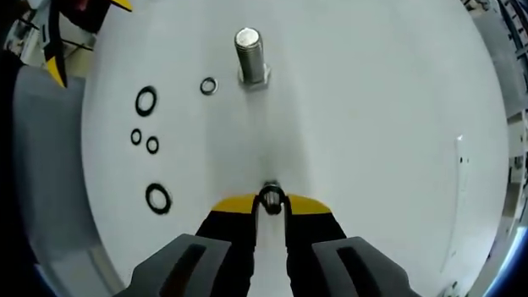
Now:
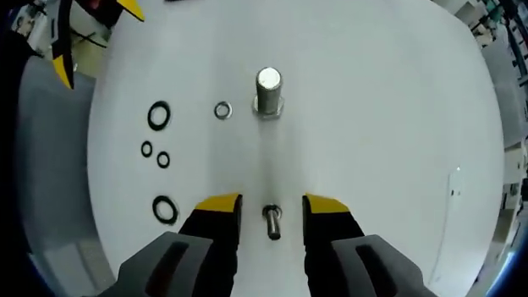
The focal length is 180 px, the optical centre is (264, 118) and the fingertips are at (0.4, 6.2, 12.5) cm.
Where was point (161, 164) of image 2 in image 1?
[150, 150]
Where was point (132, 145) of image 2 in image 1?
[122, 135]
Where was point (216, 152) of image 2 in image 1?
[204, 130]
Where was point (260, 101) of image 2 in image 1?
[244, 70]
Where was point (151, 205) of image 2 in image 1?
[145, 194]
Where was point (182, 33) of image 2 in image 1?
[165, 20]
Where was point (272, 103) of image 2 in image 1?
[257, 70]
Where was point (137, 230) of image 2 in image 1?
[134, 223]
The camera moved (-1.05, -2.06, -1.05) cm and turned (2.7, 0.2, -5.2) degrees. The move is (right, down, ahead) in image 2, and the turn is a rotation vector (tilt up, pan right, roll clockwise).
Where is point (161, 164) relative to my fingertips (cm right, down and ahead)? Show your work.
Same point in image 1: (150, 150)
Lens distortion: too large to triangulate
Depth by eye ≈ 17.2 cm
Right of the camera ≈ -11.5 cm
Down from the camera ≈ 5.2 cm
Offset = (right, down, depth) − fingertips = (-11.5, 5.2, 17.2) − (0.4, 6.2, 12.5) = (-11.9, -1.0, 4.7) cm
Between the fingers? no
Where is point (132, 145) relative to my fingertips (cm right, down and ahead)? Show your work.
Same point in image 1: (122, 135)
Lens distortion: too large to triangulate
Depth by eye ≈ 17.7 cm
Right of the camera ≈ -16.4 cm
Down from the camera ≈ 3.3 cm
Offset = (right, down, depth) − fingertips = (-16.4, 3.3, 17.7) − (0.4, 6.2, 12.5) = (-16.8, -2.9, 5.2) cm
Between the fingers? no
